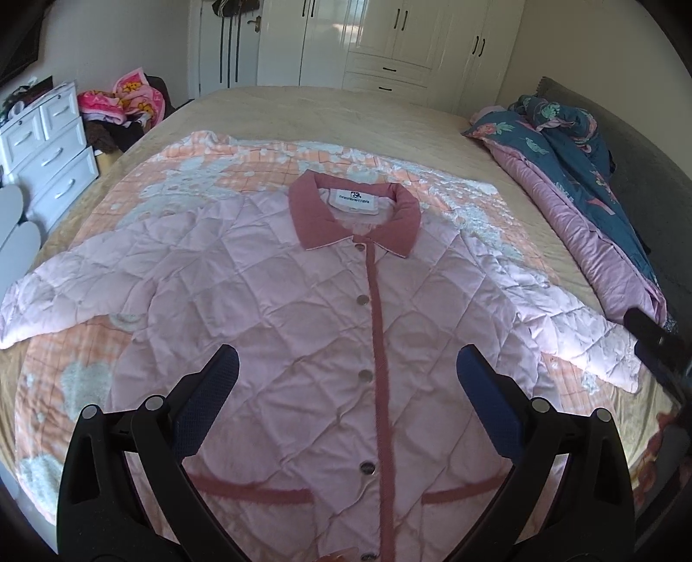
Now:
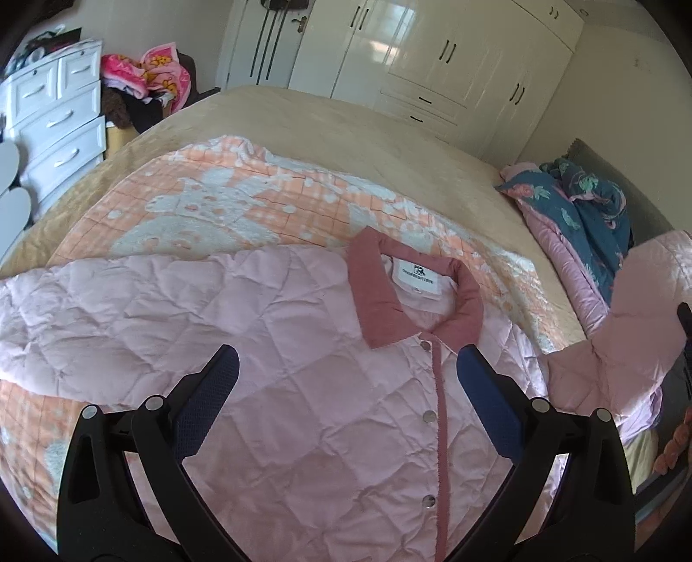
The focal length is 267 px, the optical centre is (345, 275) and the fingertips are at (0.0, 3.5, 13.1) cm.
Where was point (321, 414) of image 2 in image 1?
[262, 297]
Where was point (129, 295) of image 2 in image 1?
[130, 244]
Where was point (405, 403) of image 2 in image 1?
[336, 287]
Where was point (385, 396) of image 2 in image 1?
[318, 283]
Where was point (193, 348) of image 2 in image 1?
[172, 261]
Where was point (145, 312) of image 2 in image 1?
[140, 251]
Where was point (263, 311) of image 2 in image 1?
[221, 235]
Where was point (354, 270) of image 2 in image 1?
[293, 200]
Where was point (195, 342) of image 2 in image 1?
[173, 258]
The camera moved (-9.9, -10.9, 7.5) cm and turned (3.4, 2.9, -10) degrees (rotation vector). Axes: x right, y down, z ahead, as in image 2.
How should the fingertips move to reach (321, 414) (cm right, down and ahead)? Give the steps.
Match in image 1: (262, 297)
Lens distortion: too large to triangulate
Estimated depth ≈ 23.0 cm
Right of the camera ≈ -2.3 cm
Down from the camera ≈ 13.3 cm
From the fingertips = (right, down, depth) - fingertips = (-2.3, 13.3, 23.0) - (0.0, 3.5, 13.1) = (-2.3, 9.8, 9.9) cm
Is that point where the fingertips would close? no
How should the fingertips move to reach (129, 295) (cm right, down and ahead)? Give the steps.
Match in image 1: (130, 244)
Lens distortion: too large to triangulate
Estimated depth ≈ 21.7 cm
Right of the camera ≈ -23.3 cm
Down from the camera ≈ 2.2 cm
From the fingertips = (right, down, depth) - fingertips = (-23.3, 2.2, 21.7) - (0.0, 3.5, 13.1) = (-23.3, -1.3, 8.6) cm
Is that point where the fingertips would close? no
